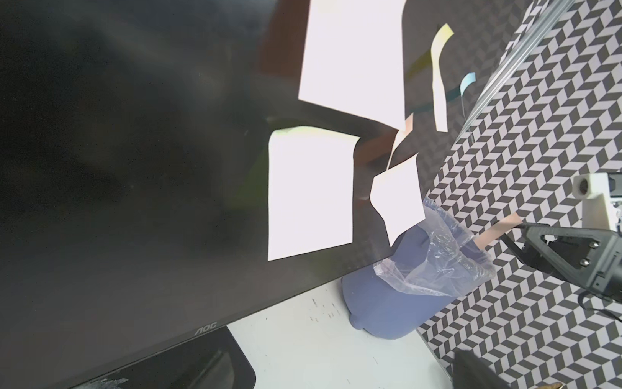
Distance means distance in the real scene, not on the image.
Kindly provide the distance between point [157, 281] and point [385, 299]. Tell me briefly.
Looks like 445 millimetres.
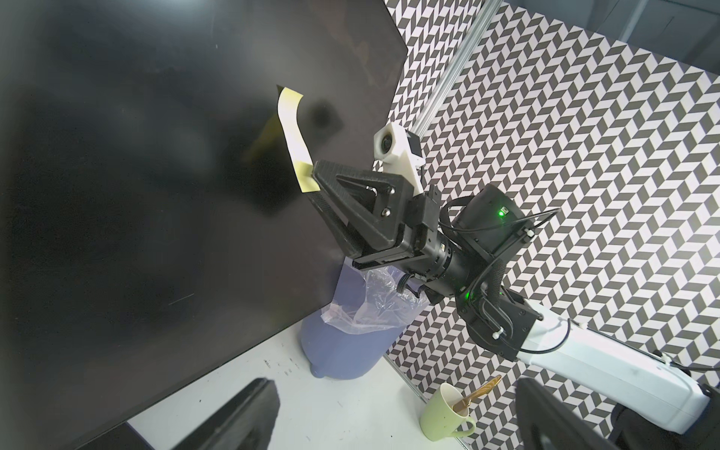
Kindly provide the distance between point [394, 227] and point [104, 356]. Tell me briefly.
Looks like 203 millimetres.
